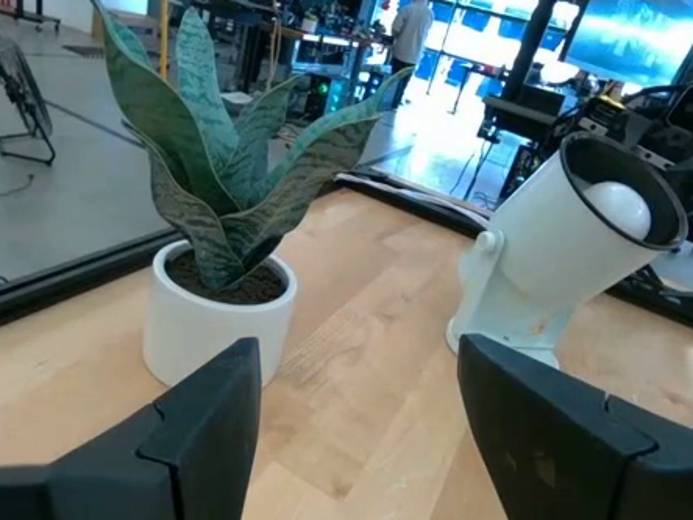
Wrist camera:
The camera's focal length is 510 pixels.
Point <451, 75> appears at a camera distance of 15 feet.
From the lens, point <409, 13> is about 15 feet away.
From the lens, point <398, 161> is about 13 feet away.
